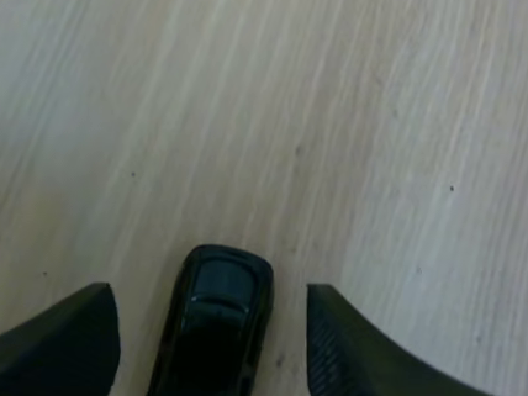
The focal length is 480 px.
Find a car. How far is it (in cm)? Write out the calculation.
Pixel: (222, 295)
Edge pixels: (159, 345), (255, 369)
Size in pixels = sqrt((255 - 159)**2 + (369 - 345)**2) = 99 px
Actual size ~ 2.7 cm
Depth = focal length * actual size / size in pixels = 480 * 2.7 / 99 = 13.1 cm
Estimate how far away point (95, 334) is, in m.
0.11
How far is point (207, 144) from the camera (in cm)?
15.7
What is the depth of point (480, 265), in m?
0.16
